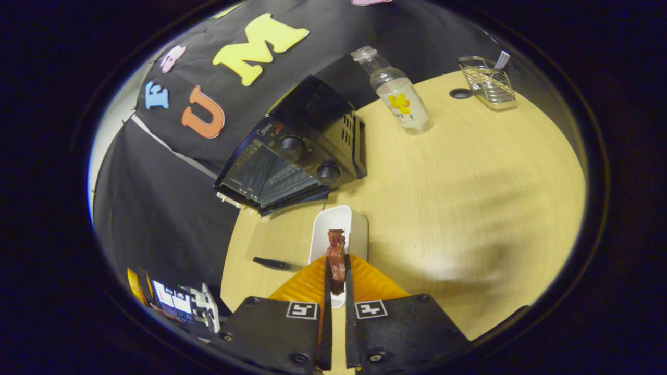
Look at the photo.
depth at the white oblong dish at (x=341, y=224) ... 245 millimeters
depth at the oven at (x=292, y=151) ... 211 millimeters
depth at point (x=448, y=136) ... 218 millimeters
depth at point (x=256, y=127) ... 192 millimeters
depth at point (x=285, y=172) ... 428 millimeters
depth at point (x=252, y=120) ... 587 millimeters
